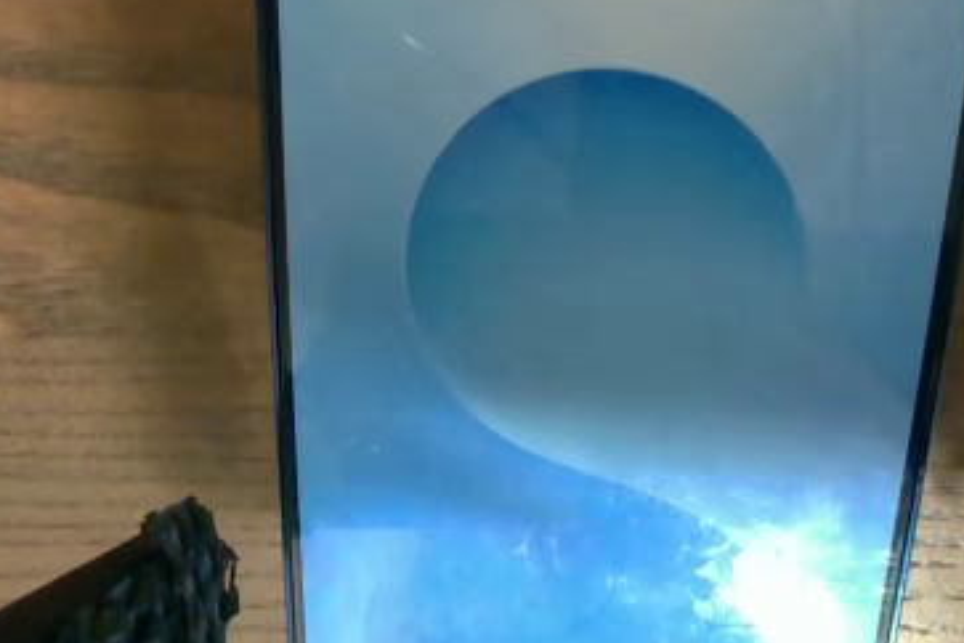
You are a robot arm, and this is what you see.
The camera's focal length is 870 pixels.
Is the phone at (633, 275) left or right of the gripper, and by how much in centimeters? 0.3 centimeters to the right
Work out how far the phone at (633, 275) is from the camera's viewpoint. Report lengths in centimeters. 9.4 centimeters
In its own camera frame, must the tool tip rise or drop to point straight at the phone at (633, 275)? Up
